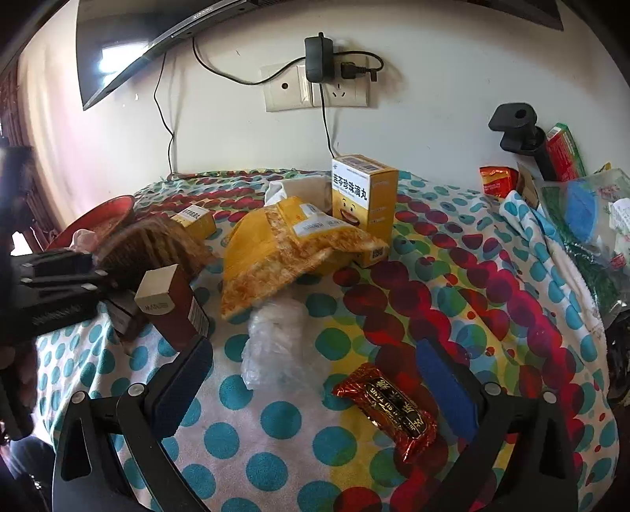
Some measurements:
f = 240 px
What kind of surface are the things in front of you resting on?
A table covered with a colourful dotted cloth

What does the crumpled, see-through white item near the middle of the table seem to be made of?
It seems to be made of thin plastic.

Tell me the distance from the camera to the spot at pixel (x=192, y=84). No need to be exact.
approx. 33 centimetres

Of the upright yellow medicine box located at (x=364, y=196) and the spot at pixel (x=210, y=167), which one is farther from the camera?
the spot at pixel (x=210, y=167)

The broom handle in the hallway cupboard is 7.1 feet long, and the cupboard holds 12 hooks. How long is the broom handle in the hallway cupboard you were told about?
7.1 feet

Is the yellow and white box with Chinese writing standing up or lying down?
It is standing upright.

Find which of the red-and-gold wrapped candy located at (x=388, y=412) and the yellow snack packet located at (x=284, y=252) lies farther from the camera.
the yellow snack packet

